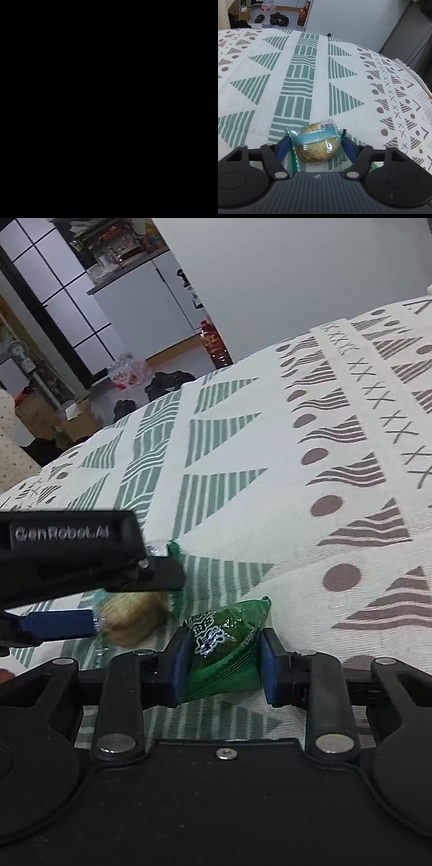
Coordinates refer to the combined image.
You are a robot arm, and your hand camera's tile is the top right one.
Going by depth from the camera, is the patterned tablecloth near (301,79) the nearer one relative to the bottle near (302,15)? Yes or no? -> yes
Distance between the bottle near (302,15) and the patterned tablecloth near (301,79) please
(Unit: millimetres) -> 1508 millimetres
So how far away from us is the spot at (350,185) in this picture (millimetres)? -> 52 millimetres
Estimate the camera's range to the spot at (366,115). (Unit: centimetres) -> 20.8 centimetres
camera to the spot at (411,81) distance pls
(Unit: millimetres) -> 338 millimetres
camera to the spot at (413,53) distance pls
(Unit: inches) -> 31.5 inches
